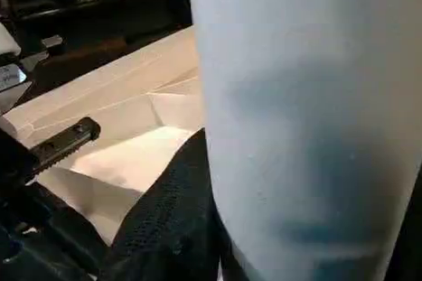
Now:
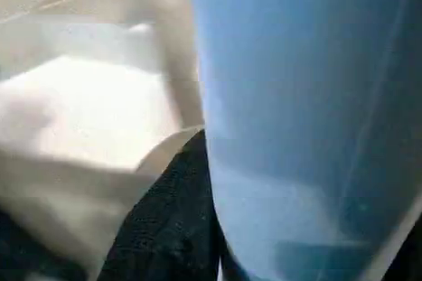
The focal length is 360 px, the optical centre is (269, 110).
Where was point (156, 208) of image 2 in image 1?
on the gripper
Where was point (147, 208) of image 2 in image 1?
on the gripper
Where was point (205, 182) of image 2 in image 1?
on the gripper
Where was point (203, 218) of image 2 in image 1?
on the gripper
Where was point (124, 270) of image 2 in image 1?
on the gripper
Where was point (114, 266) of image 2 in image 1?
on the gripper
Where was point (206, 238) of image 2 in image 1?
on the gripper
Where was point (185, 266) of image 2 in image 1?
on the gripper
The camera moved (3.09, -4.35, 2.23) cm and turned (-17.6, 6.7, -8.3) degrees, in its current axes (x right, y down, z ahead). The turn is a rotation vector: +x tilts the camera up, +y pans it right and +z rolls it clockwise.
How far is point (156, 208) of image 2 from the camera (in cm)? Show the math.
In image 1: it moves with the camera, so can't triangulate
Depth ~ 7.1 cm
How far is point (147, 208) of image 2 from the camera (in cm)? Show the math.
In image 1: it moves with the camera, so can't triangulate
Depth ~ 7.1 cm
